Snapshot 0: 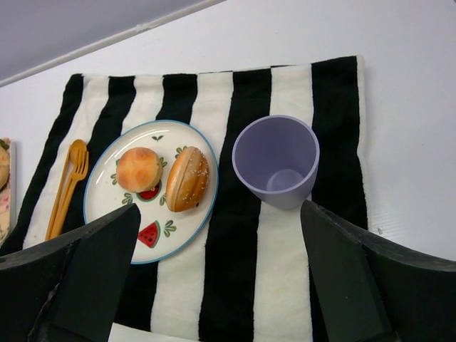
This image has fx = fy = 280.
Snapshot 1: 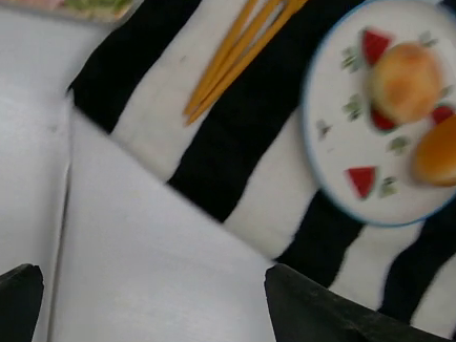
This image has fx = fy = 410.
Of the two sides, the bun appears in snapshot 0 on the left.
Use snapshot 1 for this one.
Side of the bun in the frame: right.
